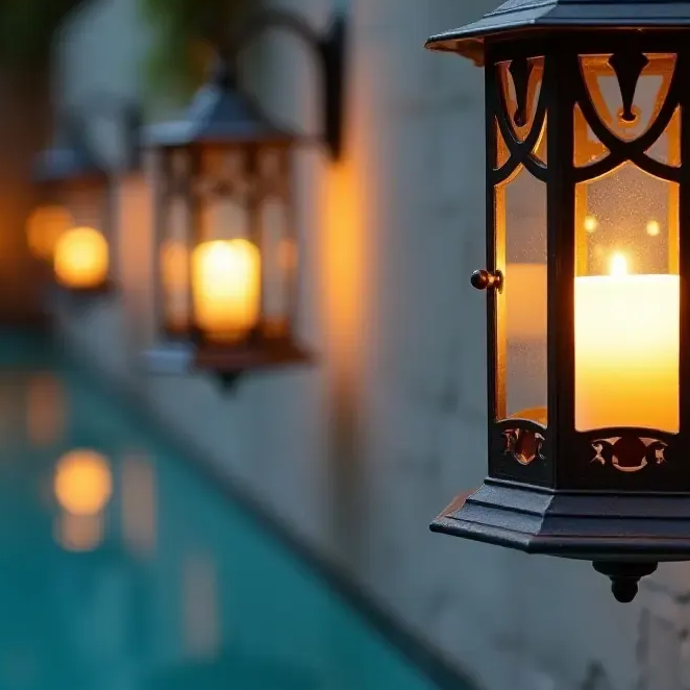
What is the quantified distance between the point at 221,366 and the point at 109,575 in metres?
0.92

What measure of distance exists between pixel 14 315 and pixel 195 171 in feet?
32.1

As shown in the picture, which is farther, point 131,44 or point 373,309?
point 131,44

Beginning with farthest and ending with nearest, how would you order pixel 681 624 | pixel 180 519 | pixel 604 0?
pixel 180 519 → pixel 681 624 → pixel 604 0

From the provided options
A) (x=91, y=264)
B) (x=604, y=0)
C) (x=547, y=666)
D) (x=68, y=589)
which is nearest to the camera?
(x=604, y=0)

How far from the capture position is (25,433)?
8.00 metres

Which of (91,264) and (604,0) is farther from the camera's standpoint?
(91,264)

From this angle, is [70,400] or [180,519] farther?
[70,400]

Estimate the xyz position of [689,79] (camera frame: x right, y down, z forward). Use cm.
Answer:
(32, -25, 169)

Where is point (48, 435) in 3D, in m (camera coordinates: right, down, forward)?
(-1.29, 0.39, 7.93)

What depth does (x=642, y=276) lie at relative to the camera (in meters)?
1.73

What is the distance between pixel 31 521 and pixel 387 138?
2.37 m

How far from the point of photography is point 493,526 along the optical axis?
5.73ft

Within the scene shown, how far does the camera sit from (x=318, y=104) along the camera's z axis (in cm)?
446

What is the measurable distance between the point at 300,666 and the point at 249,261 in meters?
0.96

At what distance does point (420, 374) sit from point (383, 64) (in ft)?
2.38

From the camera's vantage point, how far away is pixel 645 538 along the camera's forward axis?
5.45 feet

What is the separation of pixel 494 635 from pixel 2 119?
11123 mm

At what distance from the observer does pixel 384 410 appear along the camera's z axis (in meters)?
3.97

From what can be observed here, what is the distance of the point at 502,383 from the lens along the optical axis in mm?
1837

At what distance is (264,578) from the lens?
4.70 m

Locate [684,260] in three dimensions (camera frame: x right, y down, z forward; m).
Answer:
(0.32, -0.08, 1.70)

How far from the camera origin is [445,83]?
340cm
